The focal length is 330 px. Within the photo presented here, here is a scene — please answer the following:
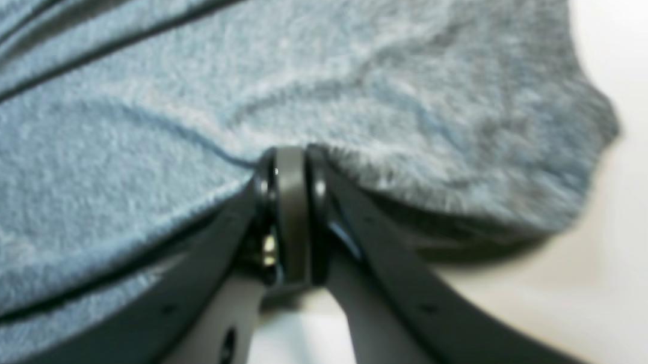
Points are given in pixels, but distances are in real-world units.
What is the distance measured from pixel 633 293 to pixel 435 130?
0.406 feet

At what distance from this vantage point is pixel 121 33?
0.224 m

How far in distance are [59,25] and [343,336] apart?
0.289 metres

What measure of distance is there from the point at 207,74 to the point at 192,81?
11 mm

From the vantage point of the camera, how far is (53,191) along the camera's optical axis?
21.9 centimetres

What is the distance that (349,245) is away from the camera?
0.080m

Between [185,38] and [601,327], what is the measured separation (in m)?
0.288

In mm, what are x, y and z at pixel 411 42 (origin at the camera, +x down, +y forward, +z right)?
(-81, 198, 50)

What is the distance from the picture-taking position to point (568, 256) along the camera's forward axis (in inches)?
6.72

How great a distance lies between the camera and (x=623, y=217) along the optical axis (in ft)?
0.562

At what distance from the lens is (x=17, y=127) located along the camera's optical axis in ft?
0.758

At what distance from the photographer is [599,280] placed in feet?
0.548

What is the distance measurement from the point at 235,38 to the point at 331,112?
82mm

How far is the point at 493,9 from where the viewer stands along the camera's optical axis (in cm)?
19.4

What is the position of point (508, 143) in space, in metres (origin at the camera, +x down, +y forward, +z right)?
(-0.020, 0.182, 0.098)

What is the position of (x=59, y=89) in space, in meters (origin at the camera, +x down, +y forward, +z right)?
(-0.067, 0.229, -0.192)

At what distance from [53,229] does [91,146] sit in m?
0.063

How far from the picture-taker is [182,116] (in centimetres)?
21.0
